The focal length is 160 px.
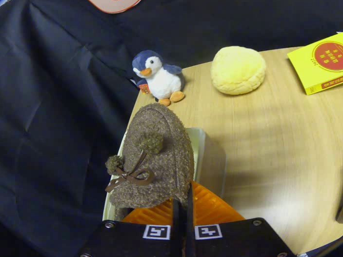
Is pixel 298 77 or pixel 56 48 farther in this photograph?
pixel 56 48

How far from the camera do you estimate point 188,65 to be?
753mm

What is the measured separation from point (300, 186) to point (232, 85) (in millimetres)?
344

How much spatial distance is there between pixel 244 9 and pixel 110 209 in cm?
78.3

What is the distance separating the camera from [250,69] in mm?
356

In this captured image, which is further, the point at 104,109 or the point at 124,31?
the point at 104,109

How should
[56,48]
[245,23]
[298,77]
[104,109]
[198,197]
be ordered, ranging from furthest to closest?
[104,109] > [56,48] > [245,23] > [298,77] > [198,197]

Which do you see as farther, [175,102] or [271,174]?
[175,102]

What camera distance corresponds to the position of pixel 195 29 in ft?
1.728

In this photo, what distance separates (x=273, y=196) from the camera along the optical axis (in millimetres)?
278

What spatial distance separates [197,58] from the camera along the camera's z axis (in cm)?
69.6

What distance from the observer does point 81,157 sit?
74.6 cm

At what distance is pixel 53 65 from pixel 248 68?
2.984ft

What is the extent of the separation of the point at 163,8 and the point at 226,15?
245 mm

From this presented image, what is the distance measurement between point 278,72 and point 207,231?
54.5 cm

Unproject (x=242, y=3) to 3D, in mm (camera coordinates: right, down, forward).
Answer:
(234, -489, 341)

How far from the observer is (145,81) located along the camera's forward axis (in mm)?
546

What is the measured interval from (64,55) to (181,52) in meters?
0.640

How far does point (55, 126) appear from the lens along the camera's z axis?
2.100 ft

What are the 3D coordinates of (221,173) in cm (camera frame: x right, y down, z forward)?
(11.4, 12.3, 34.5)

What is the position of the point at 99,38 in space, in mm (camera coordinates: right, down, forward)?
(-398, -535, 665)

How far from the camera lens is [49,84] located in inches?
24.27

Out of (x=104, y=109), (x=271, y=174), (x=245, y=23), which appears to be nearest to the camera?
(x=271, y=174)
